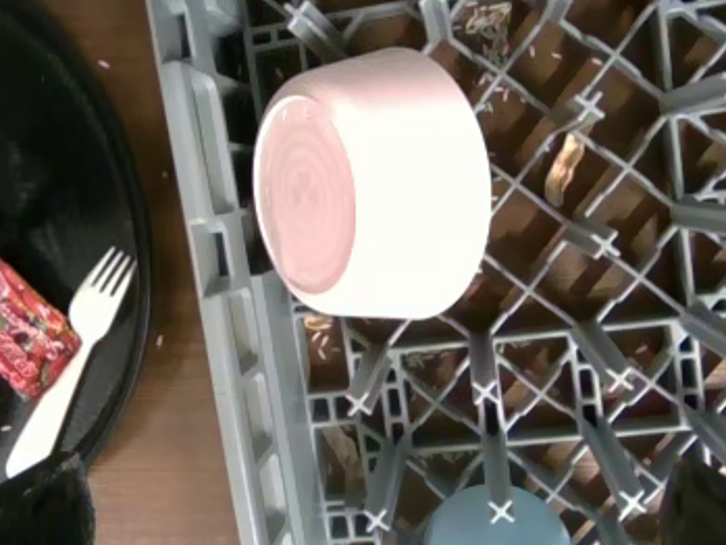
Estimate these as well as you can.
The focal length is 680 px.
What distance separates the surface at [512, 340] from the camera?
13.6 inches
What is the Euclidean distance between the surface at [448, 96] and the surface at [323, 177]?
2.2 inches
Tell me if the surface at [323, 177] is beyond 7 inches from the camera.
yes
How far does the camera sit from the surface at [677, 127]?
12.8 inches
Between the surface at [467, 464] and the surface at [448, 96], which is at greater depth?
the surface at [467, 464]
